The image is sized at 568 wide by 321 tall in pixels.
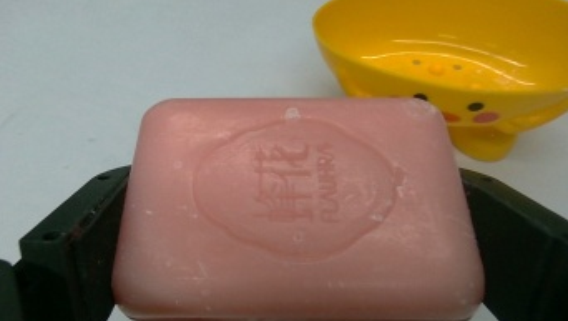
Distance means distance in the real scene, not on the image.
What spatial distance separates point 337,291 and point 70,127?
22.1cm

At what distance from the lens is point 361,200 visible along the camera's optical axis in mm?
75

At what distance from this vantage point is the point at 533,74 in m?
0.183

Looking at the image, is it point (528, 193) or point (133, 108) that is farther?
point (133, 108)

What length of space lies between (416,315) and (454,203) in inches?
0.94

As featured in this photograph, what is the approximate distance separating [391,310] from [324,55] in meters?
0.128

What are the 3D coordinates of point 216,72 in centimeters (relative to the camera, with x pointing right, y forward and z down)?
(-4.6, 24.3, -5.9)

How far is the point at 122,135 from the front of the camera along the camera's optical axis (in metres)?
0.218

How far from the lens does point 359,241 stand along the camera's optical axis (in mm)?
71

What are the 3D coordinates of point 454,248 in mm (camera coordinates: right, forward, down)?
(33, 72, 17)

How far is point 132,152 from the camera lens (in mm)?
210

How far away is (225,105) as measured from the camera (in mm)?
86

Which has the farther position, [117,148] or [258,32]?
[258,32]

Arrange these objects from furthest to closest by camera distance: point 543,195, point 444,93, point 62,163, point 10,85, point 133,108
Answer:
point 10,85, point 133,108, point 62,163, point 543,195, point 444,93

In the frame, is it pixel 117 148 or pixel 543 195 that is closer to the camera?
pixel 543 195

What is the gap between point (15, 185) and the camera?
202 mm

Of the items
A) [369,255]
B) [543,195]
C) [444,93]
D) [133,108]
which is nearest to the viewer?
[369,255]

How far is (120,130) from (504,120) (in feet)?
0.670

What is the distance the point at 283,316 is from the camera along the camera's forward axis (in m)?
0.068

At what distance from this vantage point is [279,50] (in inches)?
9.89

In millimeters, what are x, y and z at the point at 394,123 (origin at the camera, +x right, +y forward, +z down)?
(25, 84, -8)

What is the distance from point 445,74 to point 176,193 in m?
0.168

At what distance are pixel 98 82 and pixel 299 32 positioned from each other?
0.480ft
